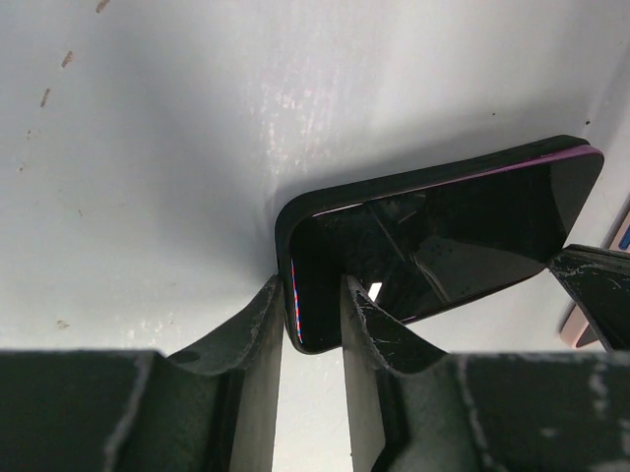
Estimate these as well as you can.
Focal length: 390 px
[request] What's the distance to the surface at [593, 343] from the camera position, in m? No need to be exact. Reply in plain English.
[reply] The depth is 0.30 m.
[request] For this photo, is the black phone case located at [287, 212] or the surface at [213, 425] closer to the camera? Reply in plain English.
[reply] The closer one is the surface at [213, 425].
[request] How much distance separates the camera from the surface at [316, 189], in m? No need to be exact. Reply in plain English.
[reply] Close to 0.14 m.
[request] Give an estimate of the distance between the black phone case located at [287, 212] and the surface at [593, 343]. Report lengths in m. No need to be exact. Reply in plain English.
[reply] ~0.29 m
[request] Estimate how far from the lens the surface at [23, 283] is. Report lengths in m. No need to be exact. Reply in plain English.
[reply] Approximately 0.11 m.
